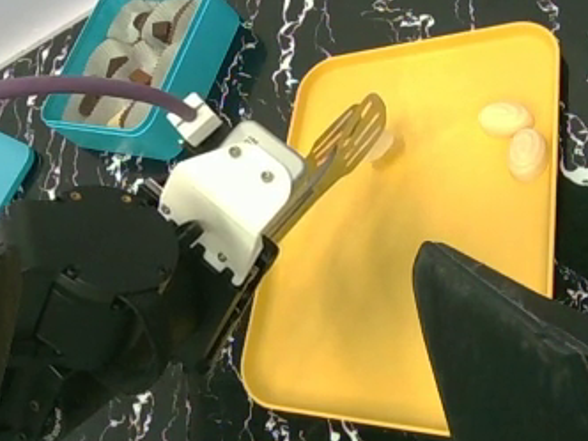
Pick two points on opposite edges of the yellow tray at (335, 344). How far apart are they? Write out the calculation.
Actual size ≈ 30.7 cm
Edge pixels: (380, 424), (445, 36)
Apparent size = √((445 - 380)² + (424 - 36)²) = 393 px
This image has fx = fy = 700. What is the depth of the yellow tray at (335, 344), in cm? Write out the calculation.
Depth = focal length × actual size / apparent size = 700 × 30.7 / 393 = 54.7 cm
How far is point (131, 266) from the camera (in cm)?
26.7
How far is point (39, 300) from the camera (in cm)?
25.9
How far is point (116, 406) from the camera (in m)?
0.604
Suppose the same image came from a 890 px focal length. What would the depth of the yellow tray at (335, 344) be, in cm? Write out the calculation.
Depth = focal length × actual size / apparent size = 890 × 30.7 / 393 = 69.5 cm
